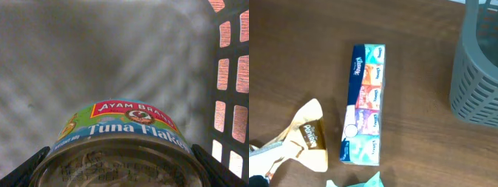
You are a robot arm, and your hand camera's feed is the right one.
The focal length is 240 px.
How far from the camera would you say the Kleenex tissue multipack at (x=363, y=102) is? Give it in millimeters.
499

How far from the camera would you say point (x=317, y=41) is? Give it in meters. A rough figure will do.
0.64

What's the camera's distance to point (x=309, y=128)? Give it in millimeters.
505

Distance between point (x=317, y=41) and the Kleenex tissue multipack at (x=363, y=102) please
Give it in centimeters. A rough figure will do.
24

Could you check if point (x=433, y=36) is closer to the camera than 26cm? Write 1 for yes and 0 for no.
0

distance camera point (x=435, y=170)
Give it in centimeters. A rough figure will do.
49

